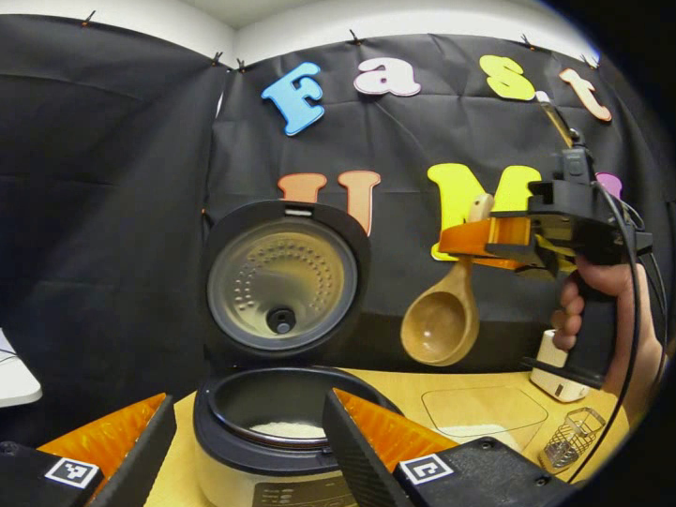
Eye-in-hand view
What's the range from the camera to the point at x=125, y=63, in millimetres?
Around 607 mm
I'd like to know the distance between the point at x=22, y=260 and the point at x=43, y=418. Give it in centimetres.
Around 54 cm
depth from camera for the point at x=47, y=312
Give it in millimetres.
Around 481 mm
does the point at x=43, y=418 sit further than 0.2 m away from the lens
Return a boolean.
True
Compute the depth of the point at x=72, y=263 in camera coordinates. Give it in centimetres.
Around 55 cm
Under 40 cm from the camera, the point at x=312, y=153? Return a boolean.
False
